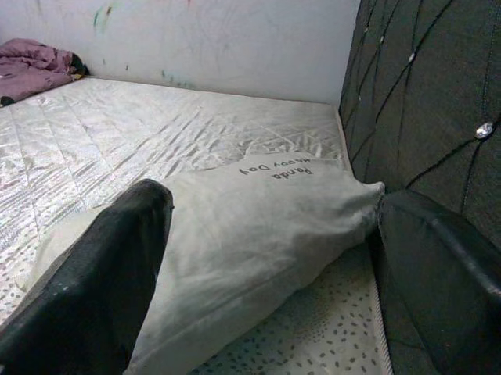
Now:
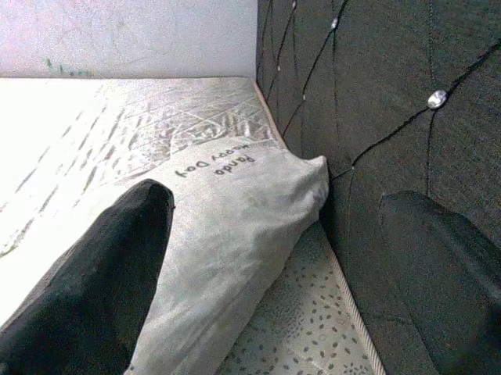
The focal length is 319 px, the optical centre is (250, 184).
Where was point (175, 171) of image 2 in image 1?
[239, 169]
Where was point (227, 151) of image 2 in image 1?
[289, 161]
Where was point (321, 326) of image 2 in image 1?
[343, 340]
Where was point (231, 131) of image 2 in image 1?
[303, 151]
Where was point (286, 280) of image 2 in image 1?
[320, 290]
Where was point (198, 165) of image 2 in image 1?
[260, 167]
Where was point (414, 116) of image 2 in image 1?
[462, 145]
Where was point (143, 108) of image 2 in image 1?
[229, 120]
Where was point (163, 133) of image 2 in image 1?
[241, 143]
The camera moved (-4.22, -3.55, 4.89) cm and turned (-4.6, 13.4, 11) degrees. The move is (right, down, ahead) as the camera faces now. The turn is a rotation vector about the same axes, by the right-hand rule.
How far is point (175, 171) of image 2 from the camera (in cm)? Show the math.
In image 1: (239, 169)
Lens distortion: small
With the camera's turn undone = (239, 169) rotated by (4.6, -13.4, -11) degrees = (157, 152)
Parallax in y = 152 - 171 = -19 px
Pixels from centre = 152 - 184 = -32 px
Depth = (focal length · move down - pixels from centre · move ahead) / parallax = (319 · (-3.55) - (-32) · 4.89) / (-19) = (-1132.45 - (-156.48)) / (-19) = -975.97 / (-19) = 51.4 cm
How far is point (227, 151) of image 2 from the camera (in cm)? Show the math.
In image 1: (289, 161)
Lens distortion: small
With the camera's turn undone = (289, 161) rotated by (4.6, -13.4, -11) degrees = (207, 135)
Parallax in x = 207 - 227 = -20 px
Pixels from centre = 207 - 250 = -43 px
Depth = (focal length · move right - pixels from centre · move ahead) / parallax = (319 · (-4.22) - (-43) · 4.89) / (-20) = (-1346.18 - (-210.27)) / (-20) = -1135.91 / (-20) = 56.8 cm
